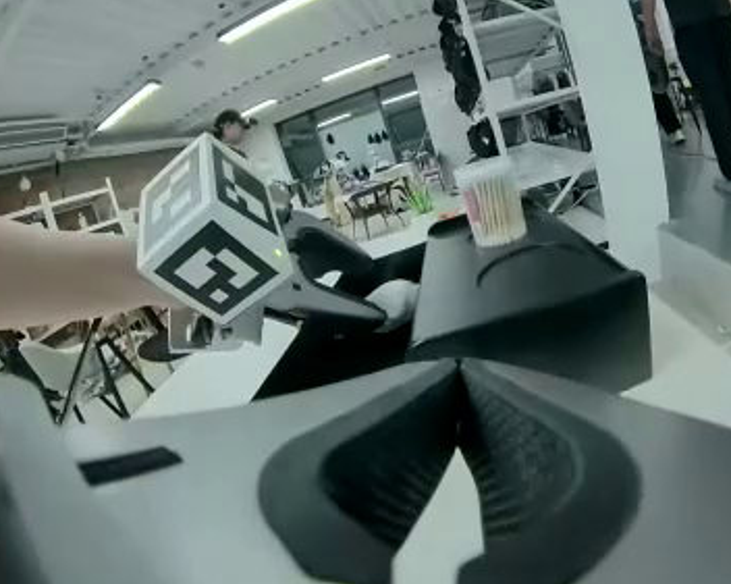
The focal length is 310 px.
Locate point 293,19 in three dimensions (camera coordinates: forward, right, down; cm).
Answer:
(295.9, -109.2, -311.1)

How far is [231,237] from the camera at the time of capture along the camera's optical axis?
0.171 meters

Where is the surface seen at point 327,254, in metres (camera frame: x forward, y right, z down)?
(0.310, -0.037, -0.035)

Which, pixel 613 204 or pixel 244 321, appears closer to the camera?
pixel 244 321

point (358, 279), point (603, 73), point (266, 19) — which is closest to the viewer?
point (358, 279)

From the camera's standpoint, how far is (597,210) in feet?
5.631

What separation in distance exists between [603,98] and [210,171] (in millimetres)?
1486

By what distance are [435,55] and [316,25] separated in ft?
5.954

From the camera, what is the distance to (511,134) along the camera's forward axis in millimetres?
3469

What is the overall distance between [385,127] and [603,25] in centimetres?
393.7

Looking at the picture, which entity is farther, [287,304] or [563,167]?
[563,167]

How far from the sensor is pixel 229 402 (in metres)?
0.362

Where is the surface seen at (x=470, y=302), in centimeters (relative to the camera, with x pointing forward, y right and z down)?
(19.9, 6.7, 0.9)

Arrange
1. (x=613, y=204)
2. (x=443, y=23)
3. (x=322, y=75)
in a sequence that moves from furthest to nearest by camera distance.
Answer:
1. (x=322, y=75)
2. (x=443, y=23)
3. (x=613, y=204)

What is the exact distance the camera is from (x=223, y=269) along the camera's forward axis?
18.4 cm

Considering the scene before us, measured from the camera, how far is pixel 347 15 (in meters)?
3.137

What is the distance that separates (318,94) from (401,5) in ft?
5.998

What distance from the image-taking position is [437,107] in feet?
13.558

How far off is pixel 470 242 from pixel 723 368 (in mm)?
236

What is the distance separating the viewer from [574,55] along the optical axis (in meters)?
0.901

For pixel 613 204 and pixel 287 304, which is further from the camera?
pixel 613 204

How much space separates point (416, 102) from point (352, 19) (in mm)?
1555

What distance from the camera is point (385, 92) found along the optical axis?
13.684 feet
